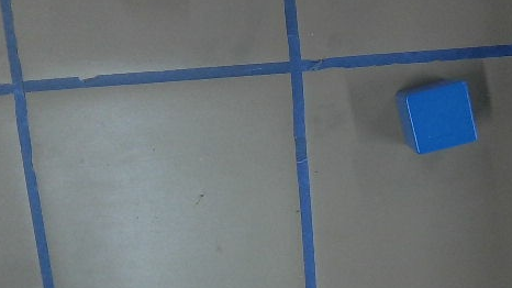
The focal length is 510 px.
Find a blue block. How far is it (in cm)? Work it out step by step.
Position in the image: (435, 113)
Edge pixels: (402, 124), (472, 109)
Apparent size = √((472 - 402)² + (124 - 109)²) = 72 px
True size ≈ 5.6 cm
Distance = focal length × true size / apparent size = 510 × 5.6 / 72 = 39.7 cm
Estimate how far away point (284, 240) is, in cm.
47.2
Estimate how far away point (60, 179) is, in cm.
46.3
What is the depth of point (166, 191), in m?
0.465
